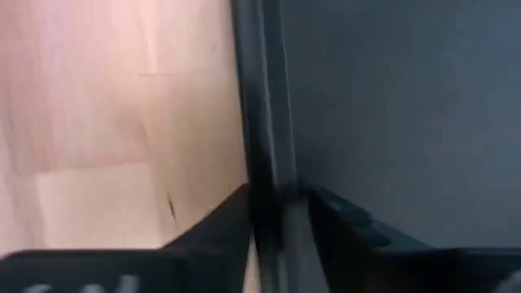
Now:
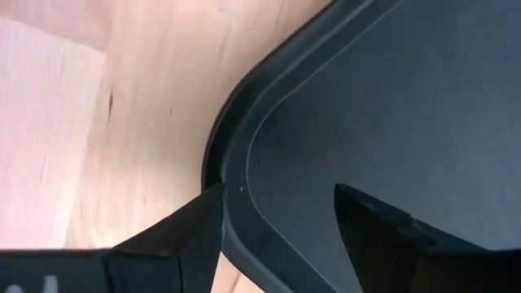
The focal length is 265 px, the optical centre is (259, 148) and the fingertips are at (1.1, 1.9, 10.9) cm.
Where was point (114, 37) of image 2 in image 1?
[149, 143]
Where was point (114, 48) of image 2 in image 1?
[153, 152]
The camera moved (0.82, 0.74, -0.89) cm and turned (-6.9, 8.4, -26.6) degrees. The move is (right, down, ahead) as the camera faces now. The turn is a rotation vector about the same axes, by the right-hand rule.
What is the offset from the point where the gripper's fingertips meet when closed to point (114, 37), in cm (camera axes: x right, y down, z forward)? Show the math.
Match in image 1: (149, 143)
Lens distortion: small
With the camera's turn undone = (149, 143) rotated by (6.9, -8.4, 26.6) degrees = (122, 47)
Disparity in y = 47 - 37 = 10 px
Pixels from centre = 47 - 148 = -101 px
Depth = (focal length * move down - pixels from centre * move ahead) / disparity = (265 * 0.74 - (-101) * (-0.89)) / 10 = (196.1 - 89.89) / 10 = 106.21 / 10 = 10.6 cm
Right of the camera = (x - centre x) * depth / focal length = (114 - 259) * 10.6 / 265 = -5.8 cm
Down from the camera = (y - centre y) * depth / focal length = (37 - 148) * 10.6 / 265 = -4.4 cm
From the fingertips = (right, down, depth) - fingertips = (-5.8, -4.4, 10.6) - (1.1, 1.9, 10.9) = (-6.9, -6.3, -0.3) cm
Between the fingers? no
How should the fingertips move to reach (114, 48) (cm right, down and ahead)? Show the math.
Match in image 1: (153, 152)
Lens distortion: small, but there's too little parallax to triangulate reliably
Depth by eye ~ 10.2 cm
Right of the camera = (x - centre x) * depth / focal length = (114 - 259) * 10.2 / 265 = -5.6 cm
Down from the camera = (y - centre y) * depth / focal length = (48 - 148) * 10.2 / 265 = -3.8 cm
From the fingertips = (right, down, depth) - fingertips = (-5.6, -3.8, 10.2) - (1.1, 1.9, 10.9) = (-6.7, -5.7, -0.7) cm
Between the fingers? no
